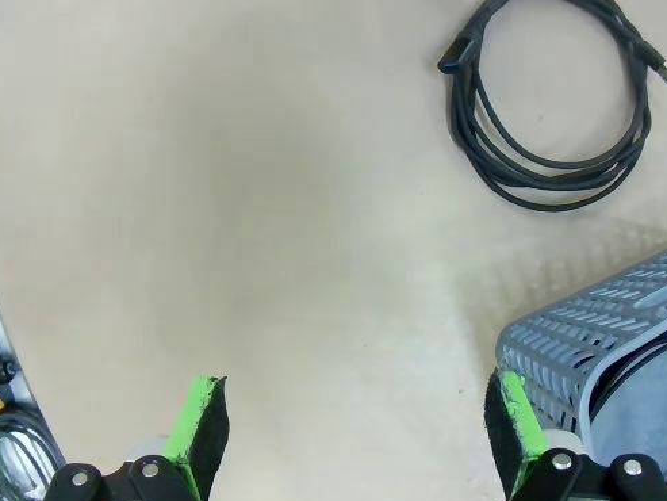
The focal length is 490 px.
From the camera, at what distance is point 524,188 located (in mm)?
300

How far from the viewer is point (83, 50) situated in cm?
28.1

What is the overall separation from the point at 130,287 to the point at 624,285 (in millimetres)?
310

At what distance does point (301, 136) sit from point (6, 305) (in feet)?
0.764

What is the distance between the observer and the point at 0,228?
0.282 metres

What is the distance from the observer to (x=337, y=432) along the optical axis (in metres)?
0.299

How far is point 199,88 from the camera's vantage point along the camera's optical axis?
287mm

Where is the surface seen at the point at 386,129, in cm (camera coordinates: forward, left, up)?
(29.4, -3.2, 7.5)

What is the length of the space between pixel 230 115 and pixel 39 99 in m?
0.139

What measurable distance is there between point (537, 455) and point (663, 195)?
0.307 m

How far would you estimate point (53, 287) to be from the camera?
0.940ft

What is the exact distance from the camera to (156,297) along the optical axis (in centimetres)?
29.0

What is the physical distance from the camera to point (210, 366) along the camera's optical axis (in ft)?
0.963

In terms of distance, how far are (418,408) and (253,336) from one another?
0.115 metres

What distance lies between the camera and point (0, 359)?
16.21 inches

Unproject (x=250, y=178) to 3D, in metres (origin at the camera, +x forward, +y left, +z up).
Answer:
(0.291, 0.050, 0.044)

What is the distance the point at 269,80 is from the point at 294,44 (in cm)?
2.9

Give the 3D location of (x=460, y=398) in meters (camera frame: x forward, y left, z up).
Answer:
(0.303, -0.082, -0.097)
